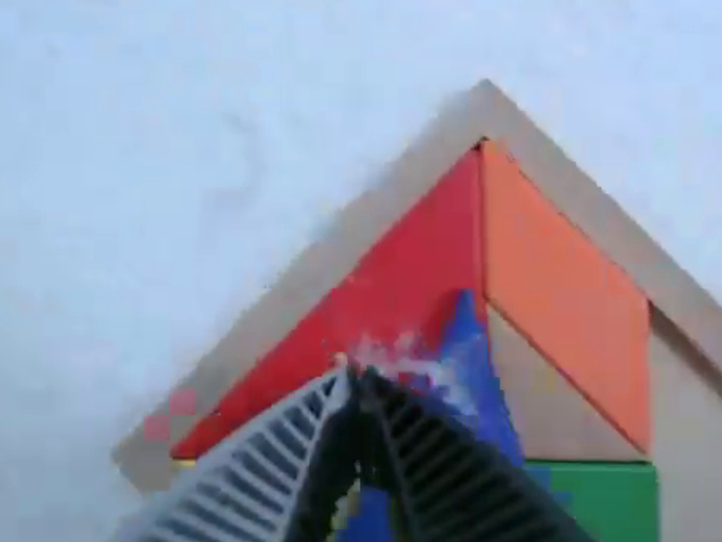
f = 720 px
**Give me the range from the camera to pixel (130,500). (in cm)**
15.7

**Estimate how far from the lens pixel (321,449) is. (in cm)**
10.9

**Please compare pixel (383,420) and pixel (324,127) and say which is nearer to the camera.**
pixel (383,420)

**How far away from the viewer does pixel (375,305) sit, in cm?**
14.7

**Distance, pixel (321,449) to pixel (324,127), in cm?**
6.8

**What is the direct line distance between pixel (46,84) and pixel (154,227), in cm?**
3.7

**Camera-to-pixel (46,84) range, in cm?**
15.0

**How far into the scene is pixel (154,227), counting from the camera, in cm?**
15.2

